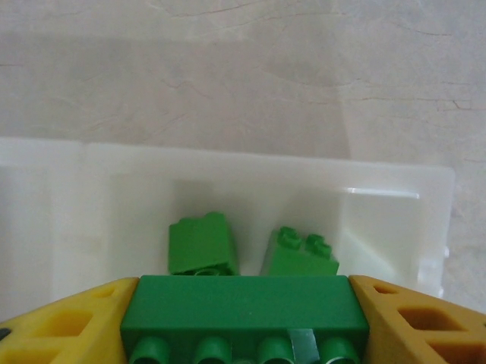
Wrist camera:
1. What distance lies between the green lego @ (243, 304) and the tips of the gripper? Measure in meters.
0.020 m
